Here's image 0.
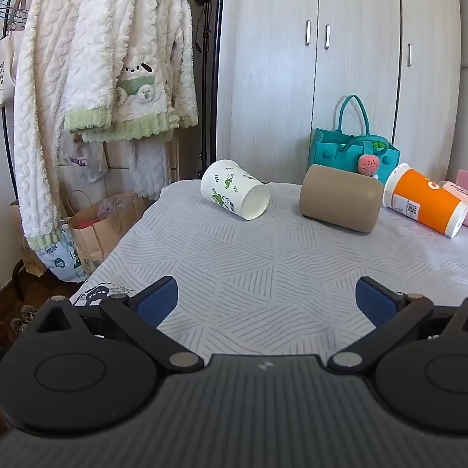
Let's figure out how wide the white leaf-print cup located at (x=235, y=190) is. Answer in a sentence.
The estimated width of the white leaf-print cup located at (x=235, y=190) is 5.8 cm.
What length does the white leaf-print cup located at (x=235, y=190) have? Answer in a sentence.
Taking its longest dimension, the white leaf-print cup located at (x=235, y=190) measures about 10.1 cm.
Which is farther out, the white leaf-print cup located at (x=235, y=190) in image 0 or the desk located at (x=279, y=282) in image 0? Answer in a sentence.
From the camera's viewpoint, the farther of the white leaf-print cup located at (x=235, y=190) in image 0 and the desk located at (x=279, y=282) in image 0 is the white leaf-print cup.
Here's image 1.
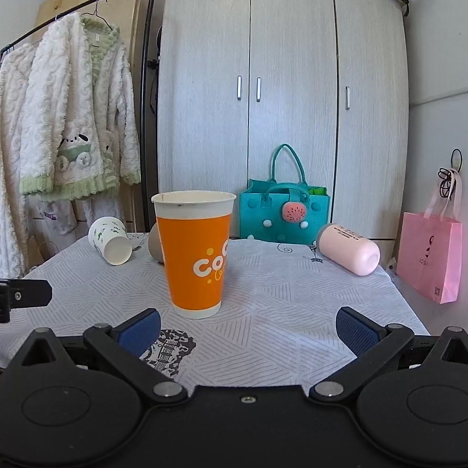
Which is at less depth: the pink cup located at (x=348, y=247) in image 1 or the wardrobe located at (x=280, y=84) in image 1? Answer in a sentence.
For the pink cup located at (x=348, y=247) in image 1 versus the wardrobe located at (x=280, y=84) in image 1, closer to the camera is the pink cup.
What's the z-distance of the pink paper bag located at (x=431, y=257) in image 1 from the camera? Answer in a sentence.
Along the camera's viewing axis, the pink paper bag located at (x=431, y=257) in image 1 is 76.5 cm out.
